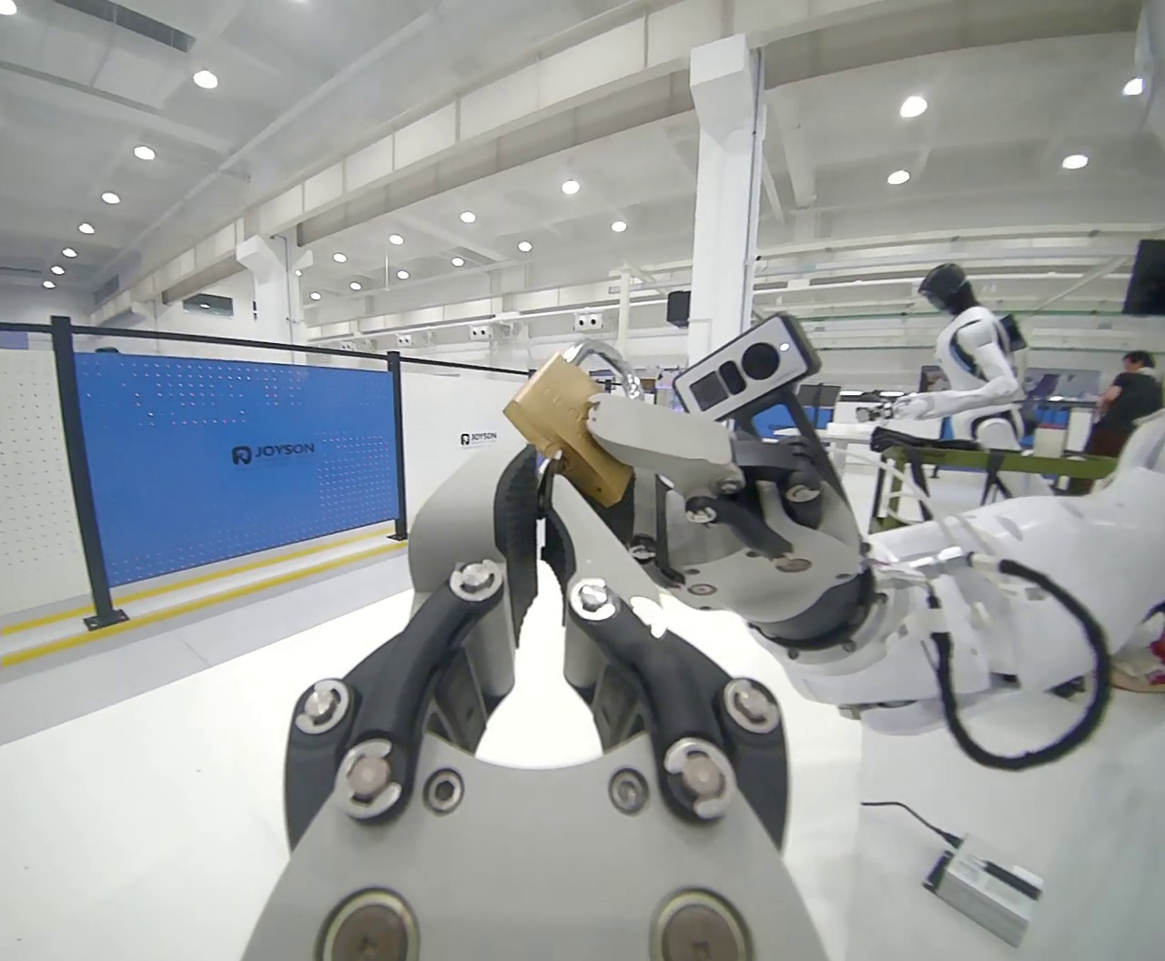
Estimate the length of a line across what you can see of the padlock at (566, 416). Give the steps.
Actual size ≈ 4.5 cm
Edges: (529, 381), (632, 476)
Size in the image = √((632 - 529)² + (476 - 381)²) = 140 px
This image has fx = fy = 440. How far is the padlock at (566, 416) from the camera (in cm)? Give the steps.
Distance = focal length · actual size / size in the image = 440 · 4.5 / 140 = 14.1 cm
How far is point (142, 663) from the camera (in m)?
1.348
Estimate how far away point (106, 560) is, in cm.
157.7
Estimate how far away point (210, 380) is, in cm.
180.5
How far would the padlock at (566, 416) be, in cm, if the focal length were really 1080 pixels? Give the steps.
Distance = focal length · actual size / size in the image = 1080 · 4.5 / 140 = 34.7 cm
